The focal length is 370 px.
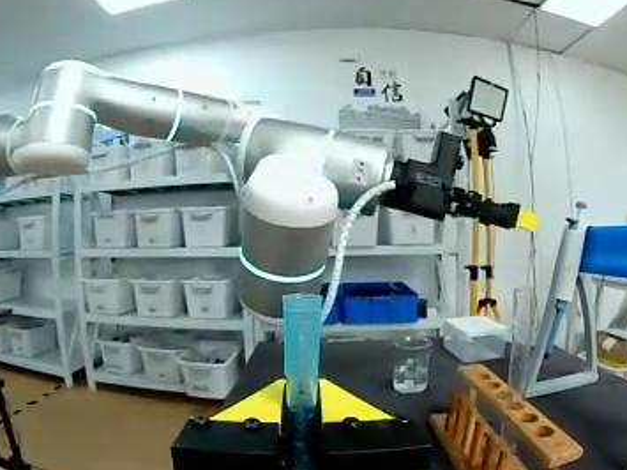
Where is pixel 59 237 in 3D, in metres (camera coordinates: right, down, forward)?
(-1.823, 0.003, 2.230)

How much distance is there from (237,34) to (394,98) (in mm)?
1322

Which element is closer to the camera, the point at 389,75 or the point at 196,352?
the point at 196,352

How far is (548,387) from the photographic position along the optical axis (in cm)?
47.7

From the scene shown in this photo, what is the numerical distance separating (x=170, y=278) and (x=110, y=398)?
0.97 m

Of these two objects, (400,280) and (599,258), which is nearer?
(599,258)

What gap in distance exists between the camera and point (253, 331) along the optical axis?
2.02 meters

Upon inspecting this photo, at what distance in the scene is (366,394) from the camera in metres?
0.57

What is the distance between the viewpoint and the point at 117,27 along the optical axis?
2.24 meters

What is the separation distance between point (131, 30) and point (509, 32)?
2.98m

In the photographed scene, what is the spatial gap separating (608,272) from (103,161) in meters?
2.48

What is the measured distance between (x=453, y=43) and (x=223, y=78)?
182.9 centimetres

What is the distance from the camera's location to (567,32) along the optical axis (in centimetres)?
218.8

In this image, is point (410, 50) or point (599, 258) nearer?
point (599, 258)

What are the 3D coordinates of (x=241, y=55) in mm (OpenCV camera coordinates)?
(-547, -1382, 2596)

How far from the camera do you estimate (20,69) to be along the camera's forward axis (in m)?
2.42

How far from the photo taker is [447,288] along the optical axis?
2.40 m

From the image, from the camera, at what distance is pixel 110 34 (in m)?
2.31

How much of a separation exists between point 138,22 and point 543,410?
120.73 inches

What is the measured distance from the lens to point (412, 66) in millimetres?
2562

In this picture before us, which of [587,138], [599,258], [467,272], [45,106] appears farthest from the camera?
[587,138]

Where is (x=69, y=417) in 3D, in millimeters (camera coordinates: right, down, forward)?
(-1402, 1043, 1616)

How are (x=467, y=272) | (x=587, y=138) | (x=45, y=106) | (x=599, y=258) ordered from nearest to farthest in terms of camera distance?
(x=599, y=258)
(x=45, y=106)
(x=467, y=272)
(x=587, y=138)
